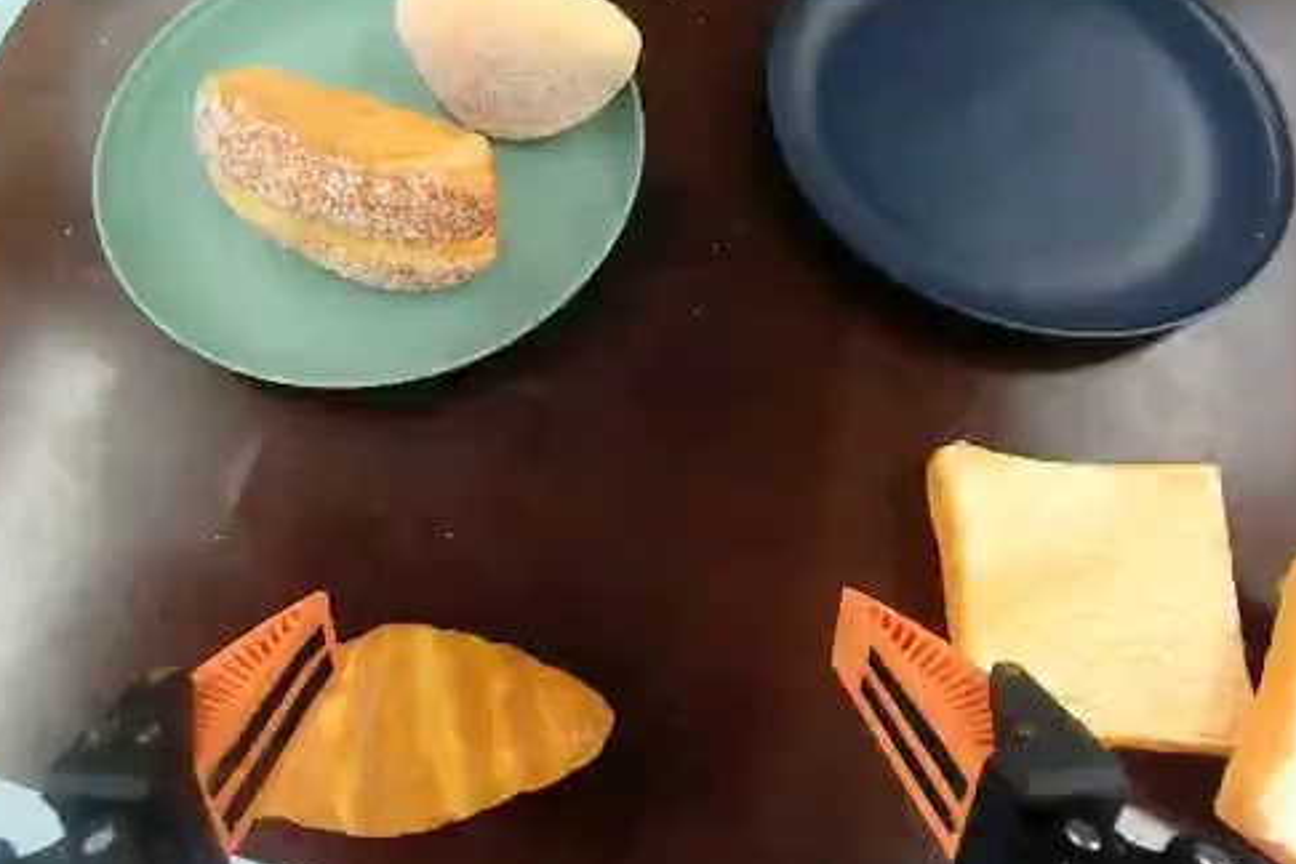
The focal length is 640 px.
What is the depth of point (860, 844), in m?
0.23
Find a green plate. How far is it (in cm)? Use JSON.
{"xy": [220, 286], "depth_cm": 28.3}
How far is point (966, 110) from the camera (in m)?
0.32
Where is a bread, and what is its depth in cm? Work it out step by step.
Location: (374, 188)
Endpoints: (195, 136), (495, 230)
Apparent size = sqrt((495 - 195)^2 + (230 - 136)^2) = 314 px
Physical size: about 12.5 cm
Distance = focal length * physical size / apparent size = 640 * 12.5 / 314 = 25.5 cm
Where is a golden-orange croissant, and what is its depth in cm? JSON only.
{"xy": [433, 726], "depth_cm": 20.5}
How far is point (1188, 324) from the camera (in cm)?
28.8
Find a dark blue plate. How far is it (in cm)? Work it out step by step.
Location: (1020, 118)
Endpoints: (787, 5), (1273, 248)
Apparent size = sqrt((1273 - 787)^2 + (248 - 5)^2) = 543 px
Physical size: about 25.7 cm
Distance = focal length * physical size / apparent size = 640 * 25.7 / 543 = 30.3 cm
